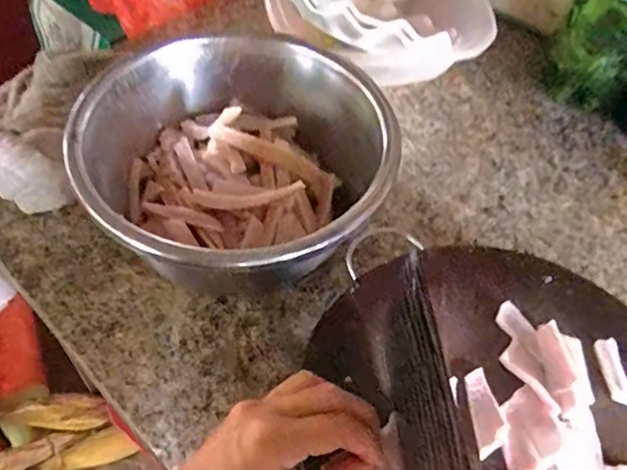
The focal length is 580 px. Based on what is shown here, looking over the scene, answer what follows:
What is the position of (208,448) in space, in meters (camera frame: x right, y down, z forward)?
(-0.056, 0.113, 0.296)

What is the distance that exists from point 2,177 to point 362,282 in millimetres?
294

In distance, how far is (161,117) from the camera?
0.493 meters

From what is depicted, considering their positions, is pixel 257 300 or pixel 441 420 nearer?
pixel 441 420

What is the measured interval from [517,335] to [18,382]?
36.02 inches

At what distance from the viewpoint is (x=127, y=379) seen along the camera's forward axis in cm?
39.3

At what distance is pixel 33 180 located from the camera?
44.9 centimetres

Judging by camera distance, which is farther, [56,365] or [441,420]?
[56,365]

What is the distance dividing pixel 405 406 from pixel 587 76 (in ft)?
1.250

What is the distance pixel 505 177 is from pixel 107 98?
0.350m

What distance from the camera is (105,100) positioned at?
42.8 cm

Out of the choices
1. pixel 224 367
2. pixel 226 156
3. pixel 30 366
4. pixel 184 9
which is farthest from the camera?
pixel 30 366

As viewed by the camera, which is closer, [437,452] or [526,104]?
[437,452]

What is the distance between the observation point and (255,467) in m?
0.283

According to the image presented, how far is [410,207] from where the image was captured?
0.509 m

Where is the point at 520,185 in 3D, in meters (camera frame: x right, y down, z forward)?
(0.182, -0.043, 0.535)

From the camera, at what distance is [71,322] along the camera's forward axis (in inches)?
16.27

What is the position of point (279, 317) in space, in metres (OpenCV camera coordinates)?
(-0.027, 0.063, 0.433)

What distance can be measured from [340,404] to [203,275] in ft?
0.597

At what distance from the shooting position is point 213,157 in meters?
0.453

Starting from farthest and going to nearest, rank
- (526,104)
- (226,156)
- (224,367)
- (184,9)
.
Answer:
(184,9) → (526,104) → (226,156) → (224,367)

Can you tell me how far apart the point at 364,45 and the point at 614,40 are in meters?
0.220

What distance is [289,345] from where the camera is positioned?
42.1 cm
